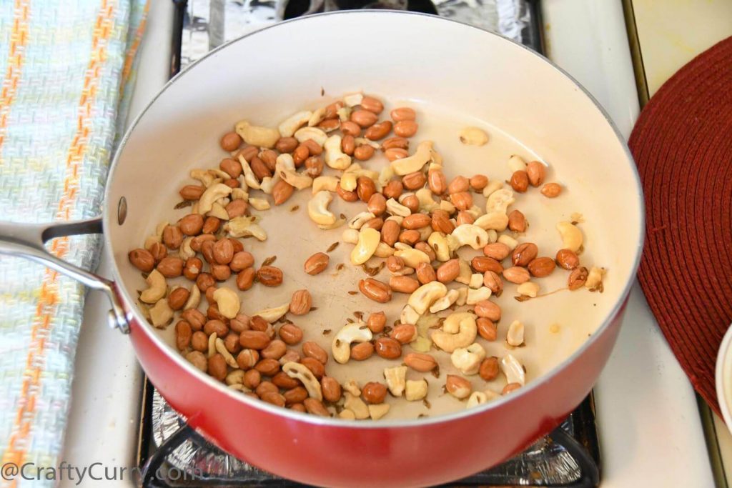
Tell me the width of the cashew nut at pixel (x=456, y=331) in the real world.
1.7 cm

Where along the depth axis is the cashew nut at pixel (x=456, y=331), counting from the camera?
60.6 cm

